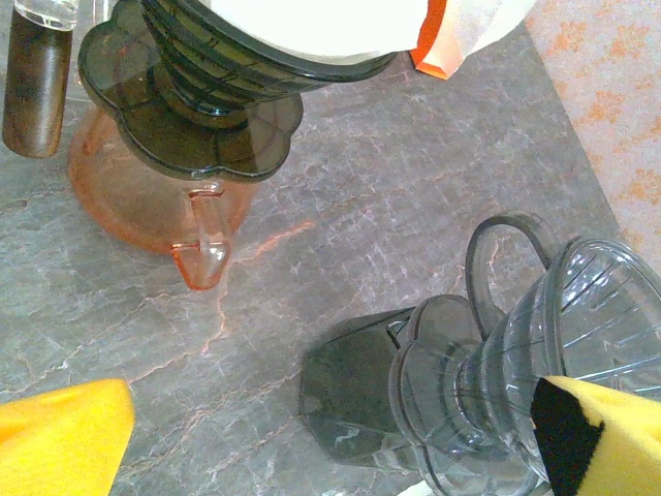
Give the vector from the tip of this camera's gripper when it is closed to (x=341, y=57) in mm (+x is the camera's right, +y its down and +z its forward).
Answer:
(3, -90, 22)

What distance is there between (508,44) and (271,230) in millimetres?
554

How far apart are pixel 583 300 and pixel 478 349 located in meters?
0.05

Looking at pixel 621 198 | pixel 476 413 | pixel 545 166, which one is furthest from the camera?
pixel 621 198

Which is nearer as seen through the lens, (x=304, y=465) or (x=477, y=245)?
(x=477, y=245)

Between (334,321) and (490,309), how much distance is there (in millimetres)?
132

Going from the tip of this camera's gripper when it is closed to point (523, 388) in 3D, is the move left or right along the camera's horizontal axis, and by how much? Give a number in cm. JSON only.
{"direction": "right", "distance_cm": 5.9}

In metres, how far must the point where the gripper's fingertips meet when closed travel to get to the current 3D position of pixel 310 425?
0.17

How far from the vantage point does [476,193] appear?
1.408ft

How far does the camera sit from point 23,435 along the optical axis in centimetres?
6.7

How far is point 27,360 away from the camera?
18.9cm

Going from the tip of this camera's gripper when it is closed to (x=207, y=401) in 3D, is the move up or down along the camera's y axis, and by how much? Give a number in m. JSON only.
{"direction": "down", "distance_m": 0.049}

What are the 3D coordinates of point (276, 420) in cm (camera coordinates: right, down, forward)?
(-2.9, 10.1, 23.9)

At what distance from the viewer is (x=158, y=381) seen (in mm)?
214

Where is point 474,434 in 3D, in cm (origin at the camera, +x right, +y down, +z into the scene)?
(5.8, 7.2, 15.7)

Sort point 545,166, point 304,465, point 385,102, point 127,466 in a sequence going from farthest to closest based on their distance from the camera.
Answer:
point 545,166 → point 385,102 → point 304,465 → point 127,466

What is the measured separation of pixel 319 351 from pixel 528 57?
0.63 m

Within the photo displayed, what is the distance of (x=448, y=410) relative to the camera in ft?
0.54

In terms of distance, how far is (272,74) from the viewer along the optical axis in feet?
0.38

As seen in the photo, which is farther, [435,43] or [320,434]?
[435,43]

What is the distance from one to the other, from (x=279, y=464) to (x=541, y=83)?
66.5 cm

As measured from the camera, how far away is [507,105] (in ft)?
1.78

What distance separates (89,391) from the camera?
0.272 feet

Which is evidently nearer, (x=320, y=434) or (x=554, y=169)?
(x=320, y=434)

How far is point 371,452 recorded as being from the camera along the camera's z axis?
0.677ft

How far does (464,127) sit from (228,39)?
0.41 meters

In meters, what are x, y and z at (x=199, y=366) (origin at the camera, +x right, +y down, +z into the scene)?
(-0.070, 0.066, 0.227)
